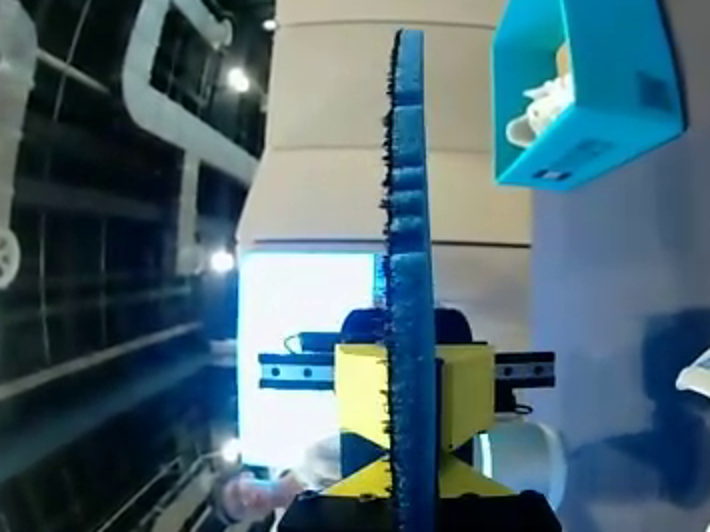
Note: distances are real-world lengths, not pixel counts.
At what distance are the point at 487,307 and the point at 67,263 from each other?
4216mm

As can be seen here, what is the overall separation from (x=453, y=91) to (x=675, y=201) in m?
2.100

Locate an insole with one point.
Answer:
(407, 185)

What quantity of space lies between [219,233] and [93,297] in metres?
2.206

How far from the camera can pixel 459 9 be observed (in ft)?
7.033

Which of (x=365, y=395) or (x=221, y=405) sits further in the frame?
(x=221, y=405)

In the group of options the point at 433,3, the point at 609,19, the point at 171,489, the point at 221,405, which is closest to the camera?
the point at 609,19

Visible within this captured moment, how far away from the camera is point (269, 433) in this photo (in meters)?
1.913

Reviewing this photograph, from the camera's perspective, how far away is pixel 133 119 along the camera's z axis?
14.490 ft

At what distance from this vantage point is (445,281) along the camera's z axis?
2017 mm

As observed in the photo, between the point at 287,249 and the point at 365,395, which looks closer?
the point at 365,395

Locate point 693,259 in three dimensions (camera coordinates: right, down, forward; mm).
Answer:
(345, -14, 333)

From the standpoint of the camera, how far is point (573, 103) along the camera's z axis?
1.155 feet

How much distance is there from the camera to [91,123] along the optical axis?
3883mm

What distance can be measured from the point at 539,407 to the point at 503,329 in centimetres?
129.5

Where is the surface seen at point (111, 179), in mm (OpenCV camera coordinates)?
(-2883, -1044, 4276)

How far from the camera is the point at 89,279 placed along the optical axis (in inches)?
161.35

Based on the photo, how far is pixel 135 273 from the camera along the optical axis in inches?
186.81
